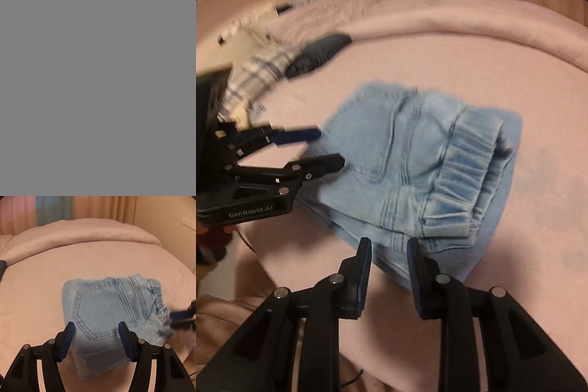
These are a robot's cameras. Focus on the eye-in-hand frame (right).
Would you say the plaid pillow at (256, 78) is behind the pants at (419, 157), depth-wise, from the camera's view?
yes
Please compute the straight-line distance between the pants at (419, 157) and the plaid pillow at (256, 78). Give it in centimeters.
80.7 cm
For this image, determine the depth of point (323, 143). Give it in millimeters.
189 mm
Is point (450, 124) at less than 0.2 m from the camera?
yes
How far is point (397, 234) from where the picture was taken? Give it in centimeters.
12.3 cm
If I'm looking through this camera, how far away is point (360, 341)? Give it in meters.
0.110 m
